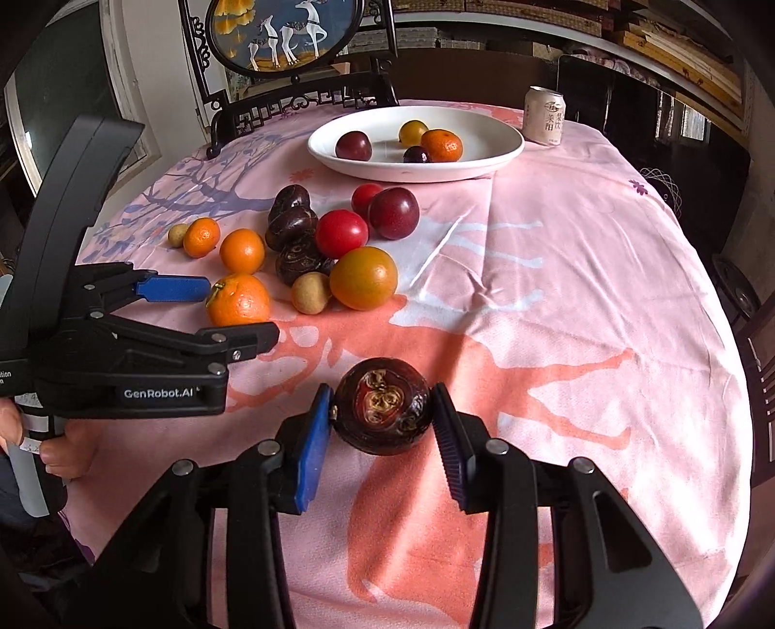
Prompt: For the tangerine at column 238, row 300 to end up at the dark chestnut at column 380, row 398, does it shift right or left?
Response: right

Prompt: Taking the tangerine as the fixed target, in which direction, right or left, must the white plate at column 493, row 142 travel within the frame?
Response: left

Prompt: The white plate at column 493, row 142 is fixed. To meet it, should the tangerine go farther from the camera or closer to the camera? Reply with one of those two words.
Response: farther

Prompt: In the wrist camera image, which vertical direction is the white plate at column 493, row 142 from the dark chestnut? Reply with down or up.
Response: up

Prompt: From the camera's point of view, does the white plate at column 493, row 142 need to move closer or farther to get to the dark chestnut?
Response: closer

